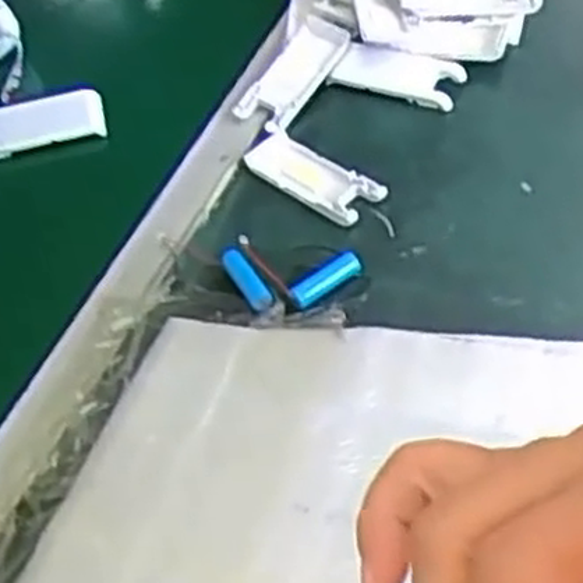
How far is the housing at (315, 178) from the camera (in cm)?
72.6
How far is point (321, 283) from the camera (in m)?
0.657
